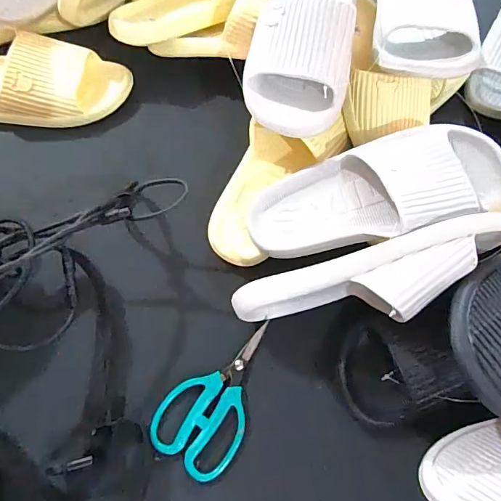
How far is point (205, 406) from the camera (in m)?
0.403
